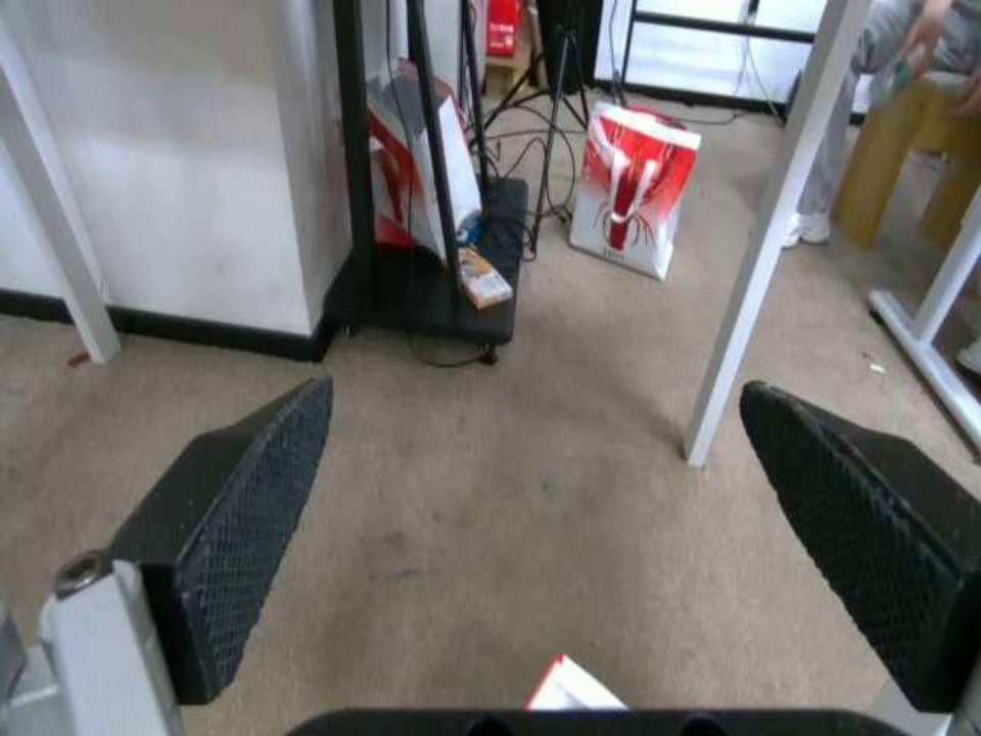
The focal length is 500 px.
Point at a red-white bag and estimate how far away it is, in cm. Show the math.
Pixel: (639, 162)
Edges: (582, 177), (680, 201)
Span in pixels = sqrt((680 - 582)^2 + (201 - 177)^2) = 101 px
Real span ≈ 26.4 cm
Distance = focal length * real span / span in pixels = 500 * 26.4 / 101 = 130.7 cm
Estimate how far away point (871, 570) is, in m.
0.082
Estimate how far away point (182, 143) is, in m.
0.863
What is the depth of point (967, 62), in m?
1.420
